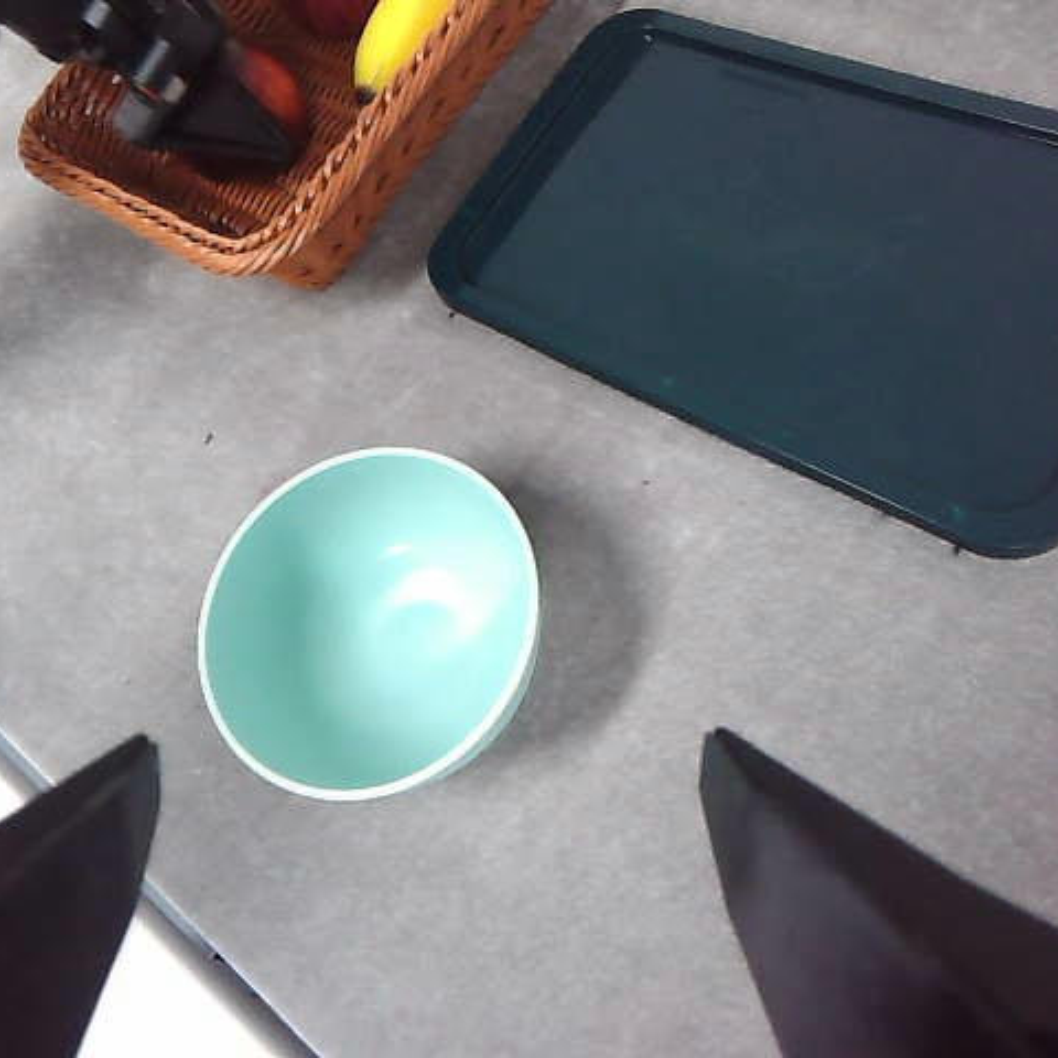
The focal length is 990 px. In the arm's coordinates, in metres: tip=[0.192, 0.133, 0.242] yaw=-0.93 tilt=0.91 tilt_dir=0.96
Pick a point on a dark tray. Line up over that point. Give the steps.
Dark tray: pixel (810, 265)
Spot straight below the gripper: (693, 933)
Offset right in the picture ≈ 0.071 m
Offset up in the picture ≈ 0.229 m
Picture right, in the arm's axes = (cos(yaw), sin(yaw)) = (cos(-0.93), sin(-0.93)) = (0.598, -0.802)
Picture up, in the arm's axes = (-sin(yaw), cos(yaw)) = (0.802, 0.598)
Move = offset right * picture right + offset up * picture up = 0.071 * (0.598, -0.802) + 0.229 * (0.802, 0.598) = (0.226, 0.080) m
New position = tip + move = (0.192, 0.133) + (0.226, 0.080) = (0.418, 0.213) m
Distance to move = sqrt(0.226^2 + 0.080^2) = 0.240 m
Lined up to begin with (within 0.02 m)? 0.240 >= 0.02, so no
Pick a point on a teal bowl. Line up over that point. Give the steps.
Teal bowl: pixel (371, 624)
Spot straight below the gripper: (693, 933)
Offset right in the picture ≈ -0.106 m
Offset up in the picture ≈ 0.110 m
Picture right, in the arm's axes = (cos(yaw), sin(yaw)) = (cos(-0.93), sin(-0.93)) = (0.598, -0.802)
Picture up, in the arm's axes = (-sin(yaw), cos(yaw)) = (0.802, 0.598)
Move = offset right * picture right + offset up * picture up = -0.106 * (0.598, -0.802) + 0.110 * (0.802, 0.598) = (0.025, 0.151) m
New position = tip + move = (0.192, 0.133) + (0.025, 0.151) = (0.217, 0.284) m
Distance to move = sqrt(0.025^2 + 0.151^2) = 0.153 m
Lined up to begin with (within 0.02 m)? 0.153 >= 0.02, so no
